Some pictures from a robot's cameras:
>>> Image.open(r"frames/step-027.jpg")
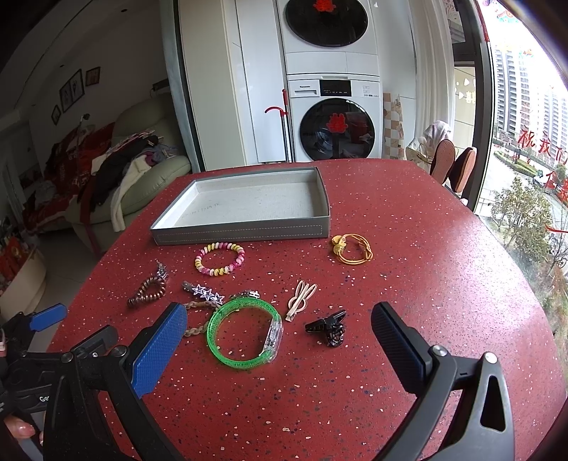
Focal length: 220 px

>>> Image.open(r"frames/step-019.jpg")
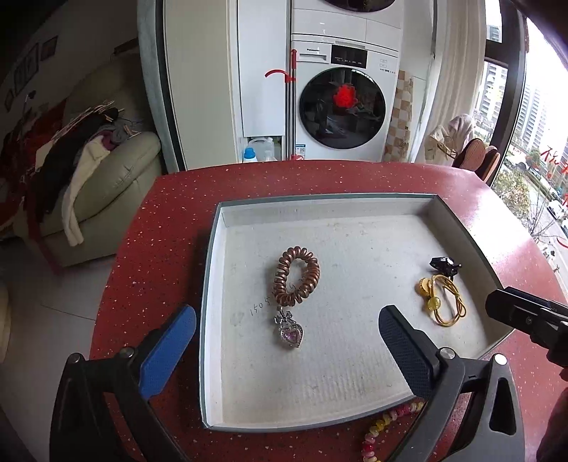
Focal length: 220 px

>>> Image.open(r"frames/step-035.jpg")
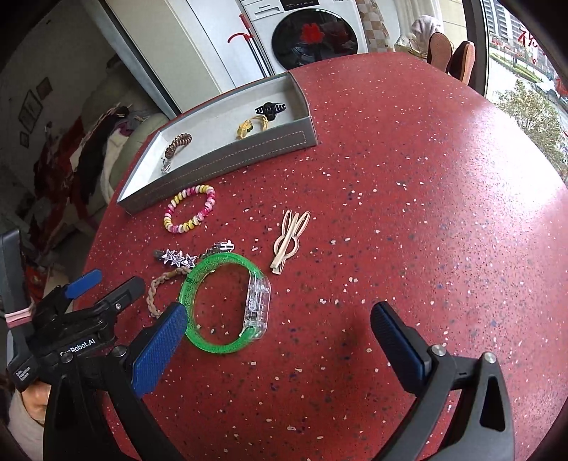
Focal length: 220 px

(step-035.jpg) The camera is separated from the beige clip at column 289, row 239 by 0.165 meters.
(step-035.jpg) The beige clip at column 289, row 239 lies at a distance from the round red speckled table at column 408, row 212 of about 0.095 meters.
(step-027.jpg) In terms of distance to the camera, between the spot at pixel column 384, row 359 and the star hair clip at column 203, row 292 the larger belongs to the star hair clip at column 203, row 292.
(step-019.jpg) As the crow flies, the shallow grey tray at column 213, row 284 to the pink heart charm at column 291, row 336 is 0.077 meters.
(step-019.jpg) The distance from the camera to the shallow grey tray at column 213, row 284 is 0.173 meters.
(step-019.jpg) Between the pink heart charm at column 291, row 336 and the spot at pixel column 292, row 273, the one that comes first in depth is the pink heart charm at column 291, row 336.
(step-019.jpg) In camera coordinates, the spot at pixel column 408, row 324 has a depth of 0.084 meters.
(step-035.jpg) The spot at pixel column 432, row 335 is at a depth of 0.099 meters.
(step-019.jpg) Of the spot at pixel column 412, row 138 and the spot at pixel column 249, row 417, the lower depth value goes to the spot at pixel column 249, row 417.
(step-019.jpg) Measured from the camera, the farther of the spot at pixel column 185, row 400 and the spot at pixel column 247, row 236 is the spot at pixel column 247, row 236.
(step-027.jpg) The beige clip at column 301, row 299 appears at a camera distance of 0.229 meters.
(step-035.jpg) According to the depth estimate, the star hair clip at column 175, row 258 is 0.189 meters from the camera.
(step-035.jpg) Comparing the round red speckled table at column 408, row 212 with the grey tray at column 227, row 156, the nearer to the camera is the round red speckled table.
